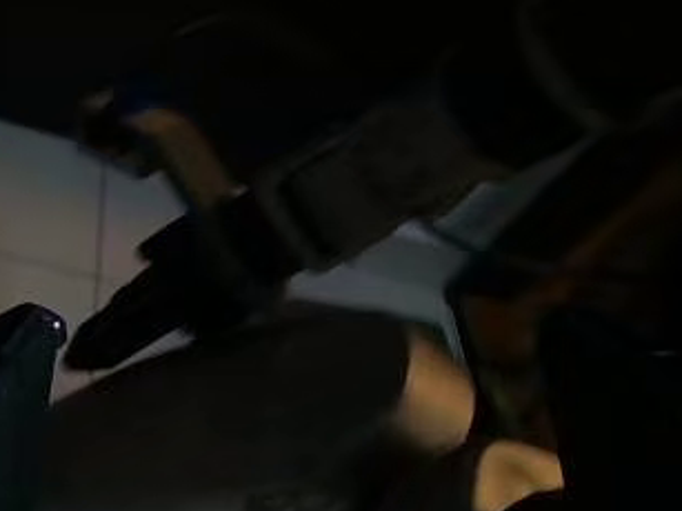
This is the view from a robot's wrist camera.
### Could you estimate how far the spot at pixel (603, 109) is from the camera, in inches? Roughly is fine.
13

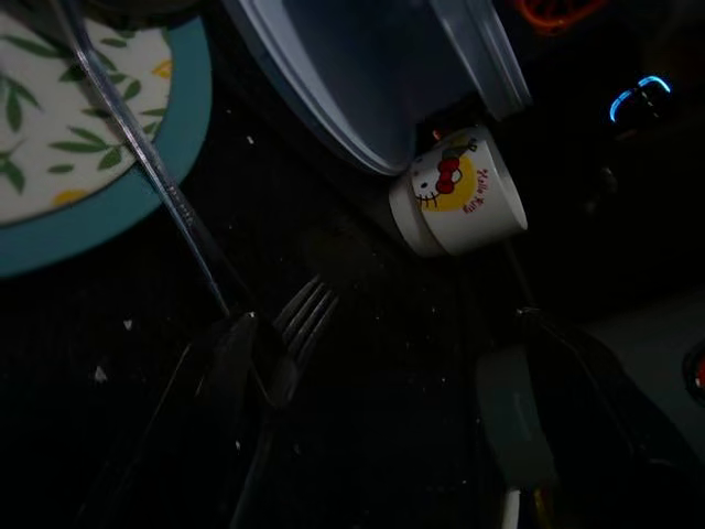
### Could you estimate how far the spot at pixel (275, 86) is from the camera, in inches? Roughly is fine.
10

